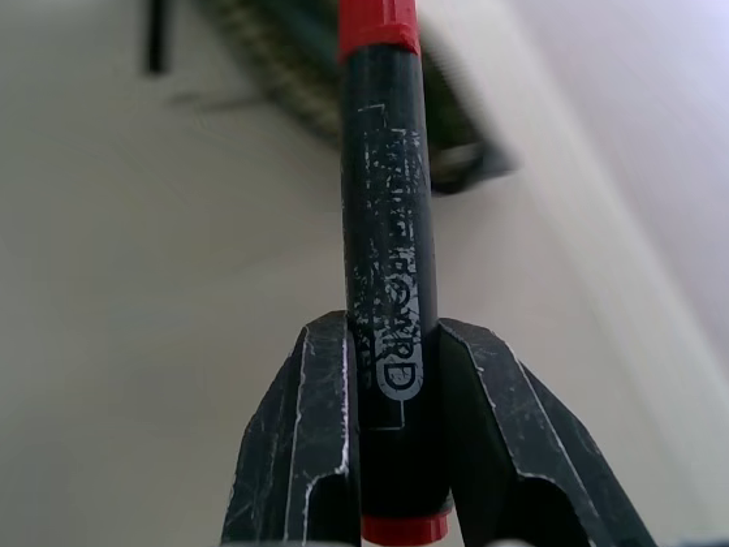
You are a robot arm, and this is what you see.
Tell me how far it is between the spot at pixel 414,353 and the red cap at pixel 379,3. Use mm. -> 71 mm
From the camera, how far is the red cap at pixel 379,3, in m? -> 0.104 m
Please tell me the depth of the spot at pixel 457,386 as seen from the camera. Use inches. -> 3.1 in
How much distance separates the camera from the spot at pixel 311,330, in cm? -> 8.7 cm
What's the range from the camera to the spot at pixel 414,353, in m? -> 0.086 m
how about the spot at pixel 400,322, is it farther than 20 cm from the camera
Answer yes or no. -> no
